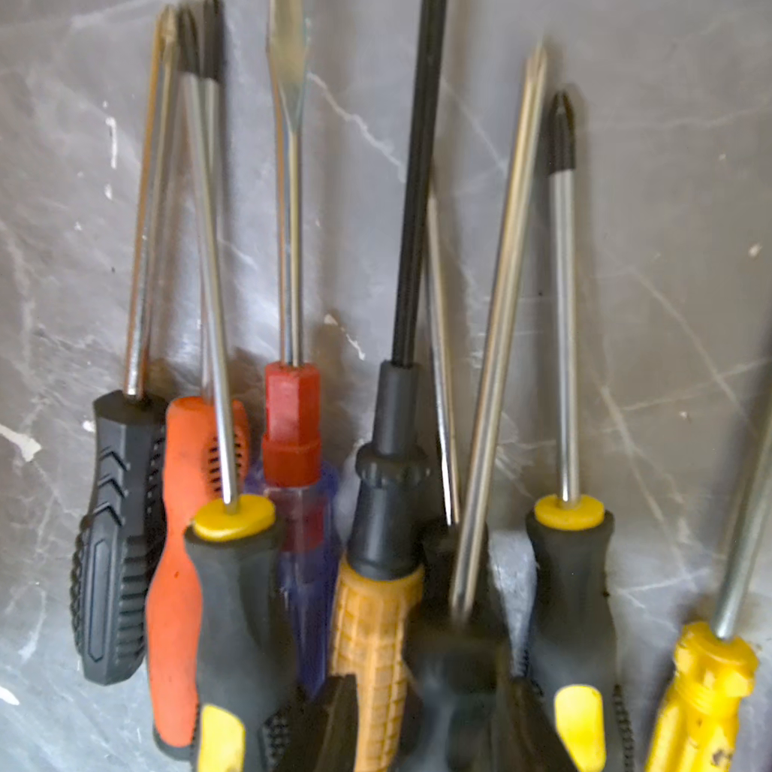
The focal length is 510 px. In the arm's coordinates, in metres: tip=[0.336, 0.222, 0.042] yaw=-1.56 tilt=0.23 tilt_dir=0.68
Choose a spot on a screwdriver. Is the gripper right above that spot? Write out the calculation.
Screwdriver: at (697, 724)
Where the gripper would land: (414, 704)
Error right in the picture ≈ 0.061 m
Error up in the picture ≈ -0.019 m
Picture right, in the arm's axes = (cos(yaw), sin(yaw)) = (cos(-1.56), sin(-1.56)) = (0.011, -1.000)
Picture up, in the arm's axes = (-sin(yaw), cos(yaw)) = (1.000, 0.011)
Move = error right · picture right + error up · picture up = 0.061 · (0.011, -1.000) + (-0.019) · (1.000, 0.011) = (-0.018, -0.061) m
Target = tip + move = (0.336, 0.222) + (-0.018, -0.061) = (0.318, 0.161) m
Length of the move = √((-0.018)² + (-0.061)²) = 0.064 m
Lined up (within 0.02 m)? 0.064 ≥ 0.02, so no
